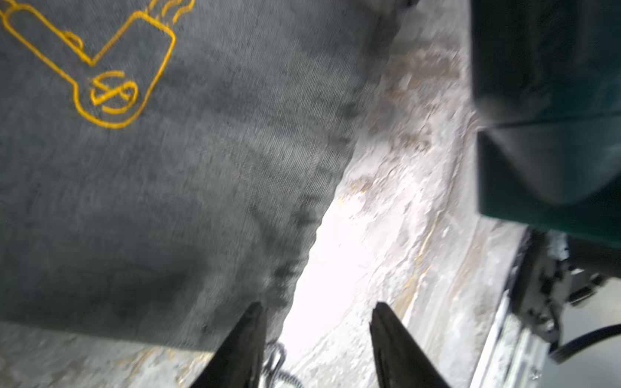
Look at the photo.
The point at (62, 311) appears at a camera distance of 11.0 centimeters.
The point at (229, 233) appears at a camera distance of 13.3 centimeters.
The point at (409, 199) appears at a camera distance of 18.0 centimeters.
The point at (49, 12) appears at a camera distance of 10.1 centimeters.
